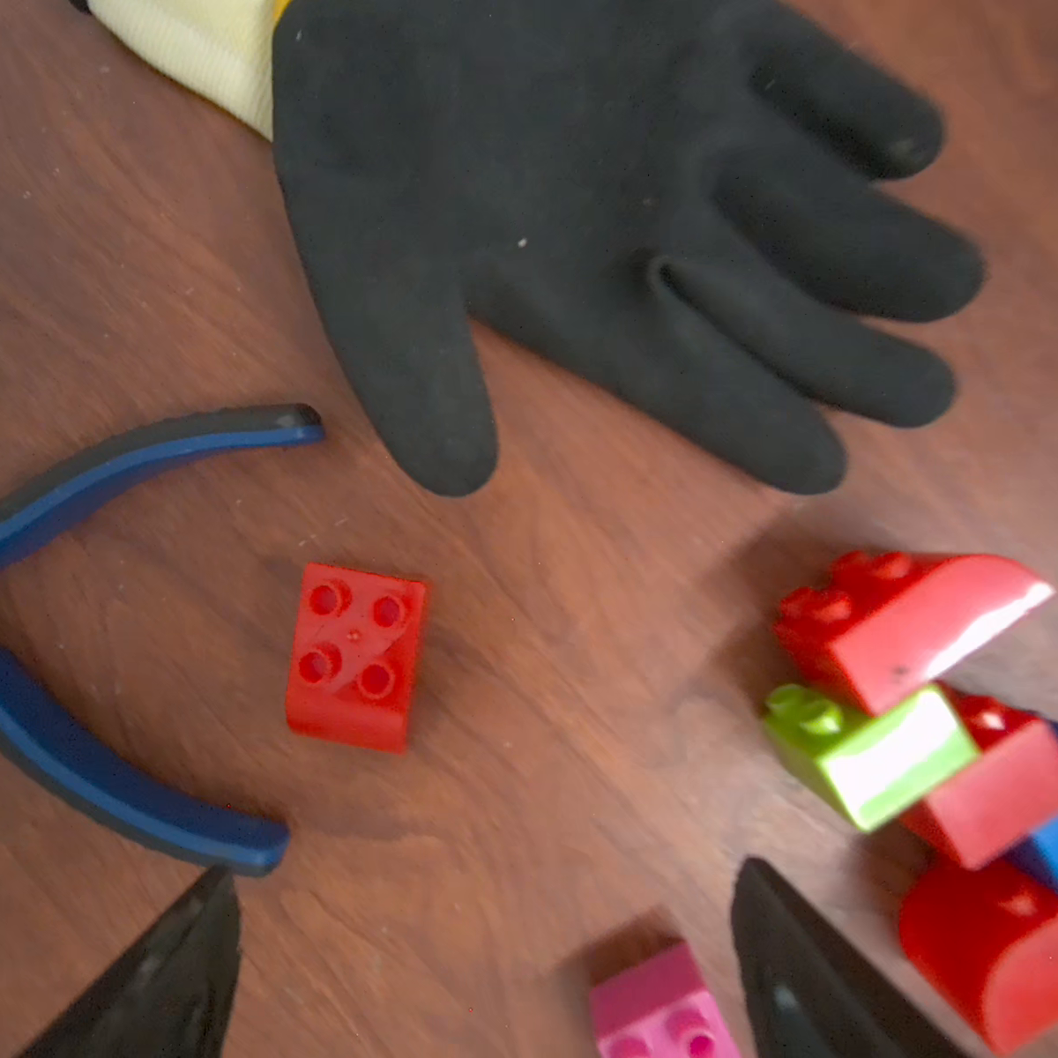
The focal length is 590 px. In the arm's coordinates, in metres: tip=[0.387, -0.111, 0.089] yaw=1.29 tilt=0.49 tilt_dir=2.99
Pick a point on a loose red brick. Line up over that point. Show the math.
Loose red brick: pixel (355, 654)
Where the gripper would land: (512, 729)
Offset right in the image ≈ -0.040 m
Offset up in the image ≈ 0.023 m
Image right, in the arm's axes = (cos(yaw), sin(yaw)) = (cos(1.29), sin(1.29)) = (0.277, 0.961)
Image up, in the arm's axes = (-sin(yaw), cos(yaw)) = (-0.961, 0.277)
Move = offset right × image right + offset up × image up = -0.040 × (0.277, 0.961) + 0.023 × (-0.961, 0.277) = (-0.033, -0.032) m
Goal = tip + move = (0.387, -0.111) + (-0.033, -0.032) = (0.354, -0.143) m
Length of the move = √((-0.033)² + (-0.032)²) = 0.046 m
Lined up to begin with (within 0.02 m)? 0.046 ≥ 0.02, so no
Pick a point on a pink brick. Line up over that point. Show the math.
Pink brick: pixel (652, 1003)
Where the gripper would land: (512, 729)
Offset right in the image ≈ 0.037 m
Offset up in the image ≈ -0.064 m
Image right, in the arm's axes = (cos(yaw), sin(yaw)) = (cos(1.29), sin(1.29)) = (0.277, 0.961)
Image up, in the arm's axes = (-sin(yaw), cos(yaw)) = (-0.961, 0.277)
Move = offset right × image right + offset up × image up = 0.037 × (0.277, 0.961) + (-0.064) × (-0.961, 0.277) = (0.072, 0.018) m
Goal = tip + move = (0.387, -0.111) + (0.072, 0.018) = (0.459, -0.093) m
Length of the move = √(0.072² + 0.018²) = 0.074 m
Lined up to begin with (within 0.02 m)? 0.074 ≥ 0.02, so no
